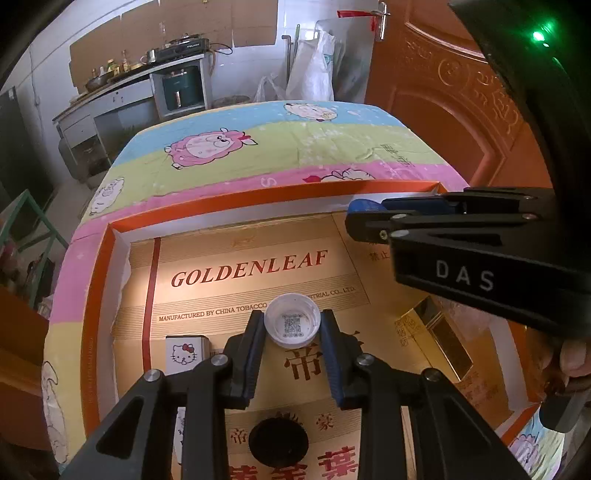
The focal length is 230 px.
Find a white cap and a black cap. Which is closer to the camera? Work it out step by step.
White cap: at (293, 325), depth ≈ 12.4 cm
Black cap: at (278, 441), depth ≈ 8.4 cm
Depths: 8.4 < 12.4
Closer to the camera: black cap
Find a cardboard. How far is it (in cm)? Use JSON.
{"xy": [251, 266], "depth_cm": 15.4}
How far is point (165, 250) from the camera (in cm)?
15.9
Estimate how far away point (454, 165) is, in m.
0.479
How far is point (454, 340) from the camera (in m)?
0.106
